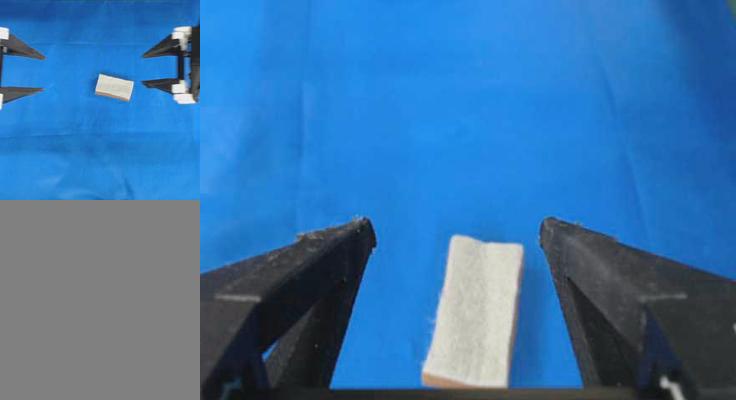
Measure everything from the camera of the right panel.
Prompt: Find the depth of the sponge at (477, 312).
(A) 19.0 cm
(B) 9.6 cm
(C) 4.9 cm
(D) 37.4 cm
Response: D

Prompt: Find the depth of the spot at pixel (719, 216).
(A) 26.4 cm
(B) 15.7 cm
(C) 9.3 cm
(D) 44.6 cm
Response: D

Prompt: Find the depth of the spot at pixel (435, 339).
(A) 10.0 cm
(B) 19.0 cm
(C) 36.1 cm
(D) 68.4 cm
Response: C

